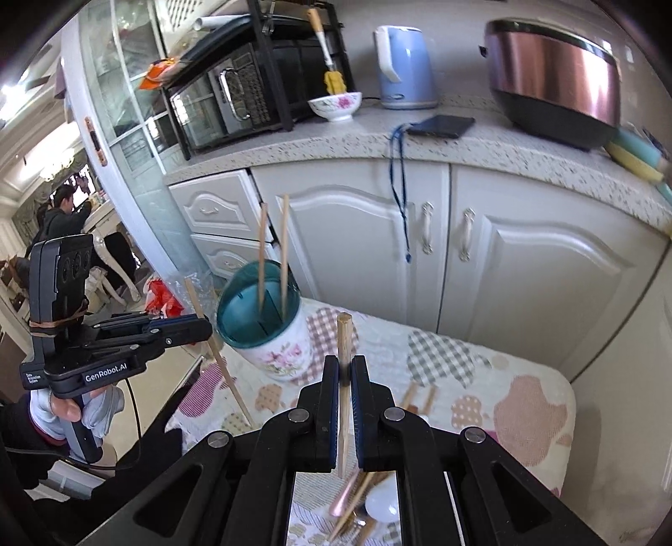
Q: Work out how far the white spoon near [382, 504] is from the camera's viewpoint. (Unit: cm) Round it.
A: 23
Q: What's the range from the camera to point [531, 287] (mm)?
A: 393
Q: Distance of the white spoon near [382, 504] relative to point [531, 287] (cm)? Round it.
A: 44
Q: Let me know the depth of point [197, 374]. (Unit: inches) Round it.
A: 41
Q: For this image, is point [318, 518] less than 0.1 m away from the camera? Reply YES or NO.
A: NO.
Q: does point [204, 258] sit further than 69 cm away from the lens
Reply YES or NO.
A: YES.
